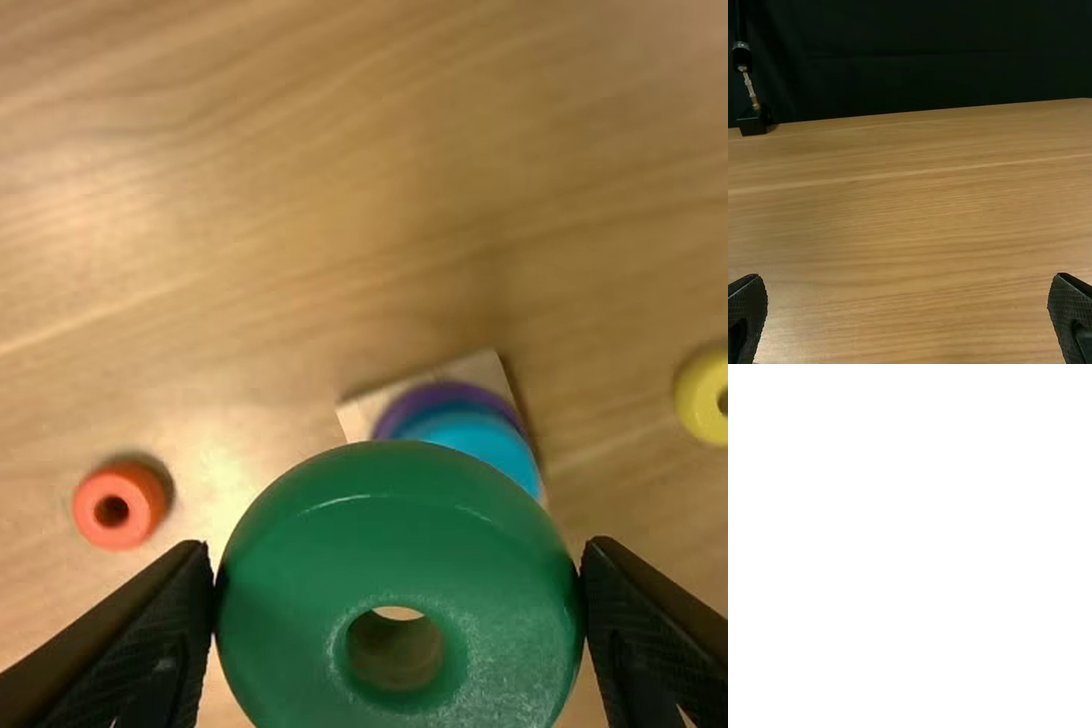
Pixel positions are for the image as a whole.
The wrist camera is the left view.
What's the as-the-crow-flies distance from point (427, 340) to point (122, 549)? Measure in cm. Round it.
19 centimeters
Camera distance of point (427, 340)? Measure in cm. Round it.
31 centimeters
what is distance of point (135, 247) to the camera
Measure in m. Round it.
0.30 meters
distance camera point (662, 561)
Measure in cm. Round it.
32 centimeters
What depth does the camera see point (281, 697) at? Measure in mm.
88 millimeters
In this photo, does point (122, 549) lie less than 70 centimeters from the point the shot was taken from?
yes
